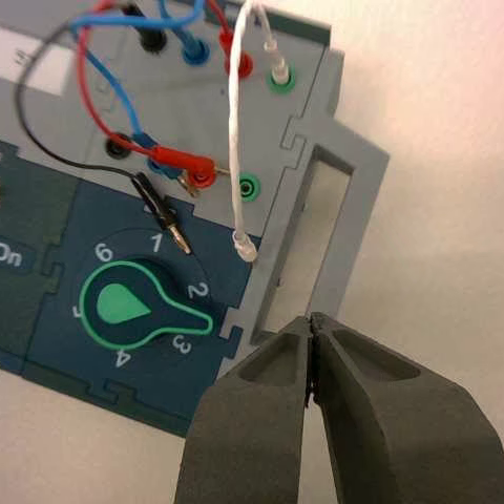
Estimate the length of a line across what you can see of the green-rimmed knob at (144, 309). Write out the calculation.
Physical span ≈ 3.7 cm
Edges: (136, 260), (150, 340)
Span in pixels = √((150 - 136)² + (340 - 260)²) = 81 px
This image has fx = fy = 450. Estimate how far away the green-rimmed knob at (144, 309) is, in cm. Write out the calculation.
Depth = focal length × physical span / span in pixels = 450 × 3.7 / 81 = 20.6 cm
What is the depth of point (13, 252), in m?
0.23
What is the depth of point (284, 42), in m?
0.22
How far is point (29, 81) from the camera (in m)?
0.23
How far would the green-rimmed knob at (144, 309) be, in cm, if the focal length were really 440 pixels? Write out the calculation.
Depth = focal length × physical span / span in pixels = 440 × 3.7 / 81 = 20.1 cm
